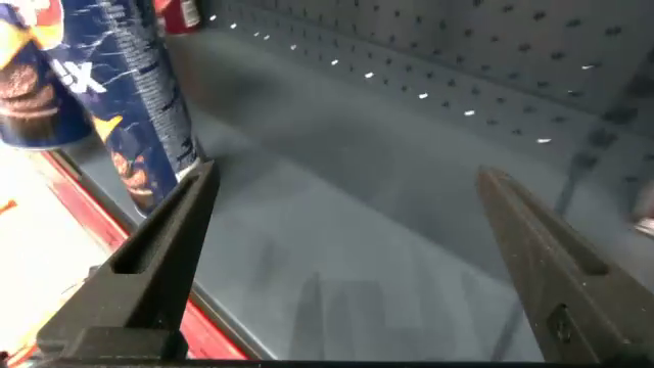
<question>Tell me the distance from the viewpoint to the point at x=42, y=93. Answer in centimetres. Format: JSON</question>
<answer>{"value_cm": 26.4}</answer>
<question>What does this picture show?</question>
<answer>It shows an open gripper in front of a mostly empty grey shelf with some dark blue cans at the left.</answer>
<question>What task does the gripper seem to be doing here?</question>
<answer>It seems to be picking items from a shelf or placing them on it, though its fingers are empty right now.</answer>
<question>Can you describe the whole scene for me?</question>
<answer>A grey shelf with a perforated back panel fills most of the view, and two dark gripper fingers reach in from the bottom corners. Dark blue cans with pictures of food on them stand at the left, near a red strip along the shelf's front edge. Part of a red object shows at the top, and the middle of the shelf is empty.</answer>
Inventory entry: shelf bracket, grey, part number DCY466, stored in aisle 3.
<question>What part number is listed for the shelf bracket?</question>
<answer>The part number listed is DCY466.</answer>
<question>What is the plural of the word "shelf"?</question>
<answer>The plural of "shelf" is "shelves".</answer>
